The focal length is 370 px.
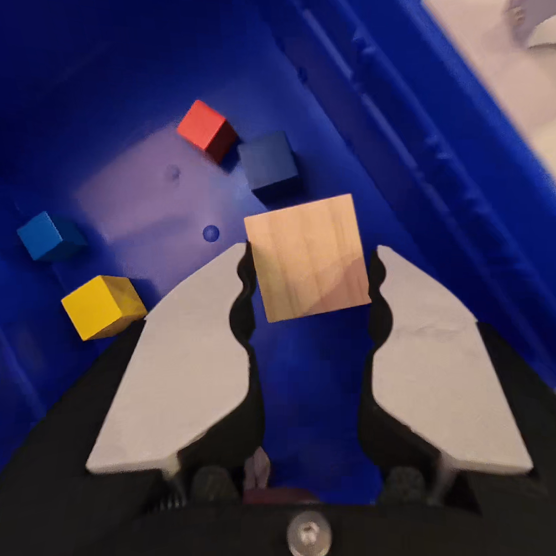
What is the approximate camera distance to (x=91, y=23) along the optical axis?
0.709 ft

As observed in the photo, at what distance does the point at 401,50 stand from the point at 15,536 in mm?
146

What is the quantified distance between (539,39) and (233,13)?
18.1 cm

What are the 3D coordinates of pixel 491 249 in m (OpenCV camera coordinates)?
(0.079, -0.011, 0.128)

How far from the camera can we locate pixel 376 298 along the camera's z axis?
0.10m

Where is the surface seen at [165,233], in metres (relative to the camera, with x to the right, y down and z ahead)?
(-0.063, -0.027, 0.222)

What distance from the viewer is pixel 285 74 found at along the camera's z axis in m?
0.21

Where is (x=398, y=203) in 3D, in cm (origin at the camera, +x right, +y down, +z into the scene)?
(6.4, -4.0, 18.6)

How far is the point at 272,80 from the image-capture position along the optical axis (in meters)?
0.21

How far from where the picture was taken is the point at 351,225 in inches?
4.99

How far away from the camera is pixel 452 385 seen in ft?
0.23

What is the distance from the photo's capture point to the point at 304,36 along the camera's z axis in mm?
174

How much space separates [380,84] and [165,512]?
145 millimetres

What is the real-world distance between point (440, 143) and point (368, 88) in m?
0.04

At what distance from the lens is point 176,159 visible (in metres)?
0.22

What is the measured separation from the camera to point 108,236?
0.23 metres
